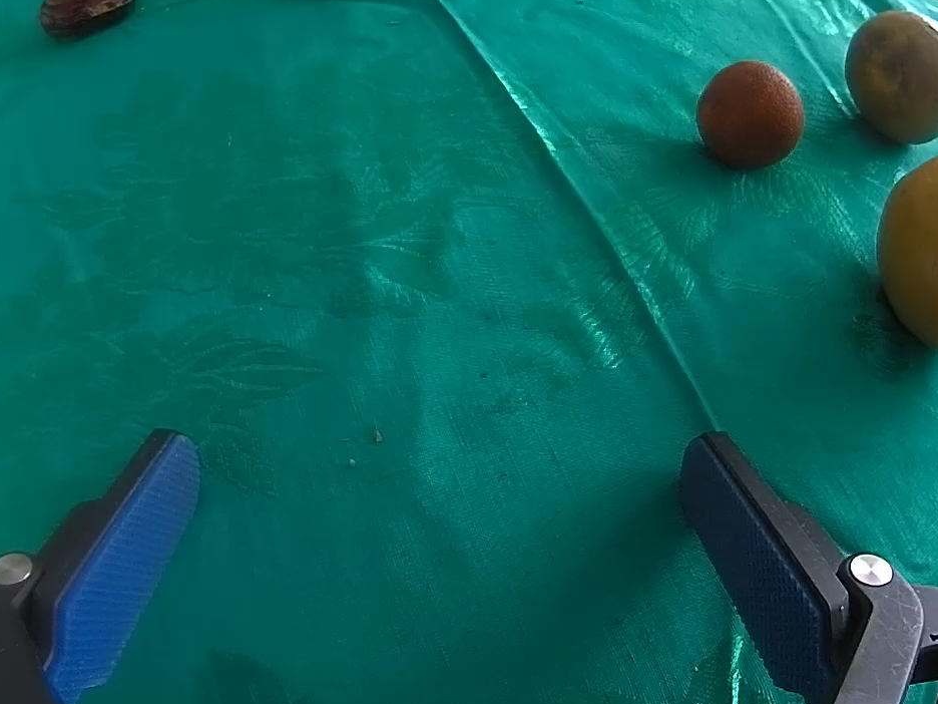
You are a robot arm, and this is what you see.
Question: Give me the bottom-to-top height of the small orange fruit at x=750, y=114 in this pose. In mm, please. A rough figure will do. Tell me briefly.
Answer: In this pose, the height of the small orange fruit at x=750, y=114 is 29 mm.

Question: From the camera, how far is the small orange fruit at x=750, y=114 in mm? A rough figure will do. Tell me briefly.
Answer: The depth of the small orange fruit at x=750, y=114 is 150 mm.

